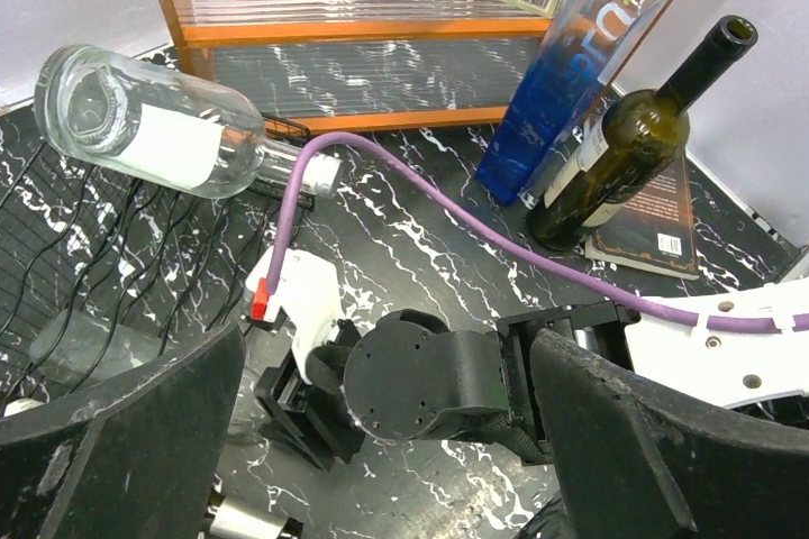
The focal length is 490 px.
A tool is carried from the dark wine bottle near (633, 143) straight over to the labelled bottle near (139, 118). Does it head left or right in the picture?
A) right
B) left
B

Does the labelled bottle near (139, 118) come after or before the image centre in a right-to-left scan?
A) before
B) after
B

